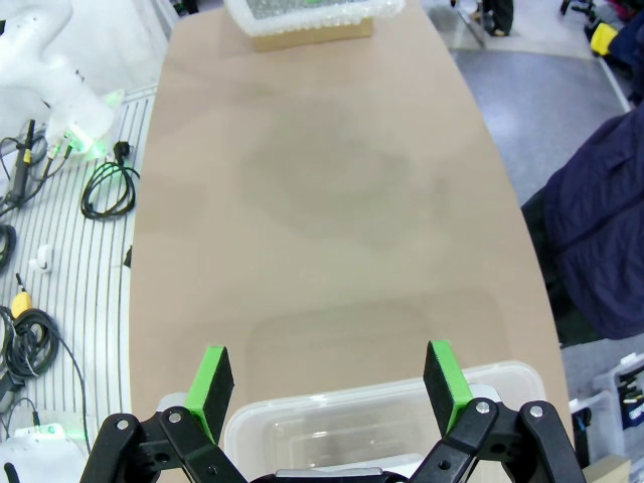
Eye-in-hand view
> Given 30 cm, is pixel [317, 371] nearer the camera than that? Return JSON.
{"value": false}
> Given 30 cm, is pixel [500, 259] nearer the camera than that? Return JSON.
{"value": false}
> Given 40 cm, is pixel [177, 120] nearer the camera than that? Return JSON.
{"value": false}
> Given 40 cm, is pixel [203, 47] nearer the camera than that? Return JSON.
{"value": false}
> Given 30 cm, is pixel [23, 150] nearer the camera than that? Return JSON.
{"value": false}
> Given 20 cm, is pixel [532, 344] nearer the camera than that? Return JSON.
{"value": false}
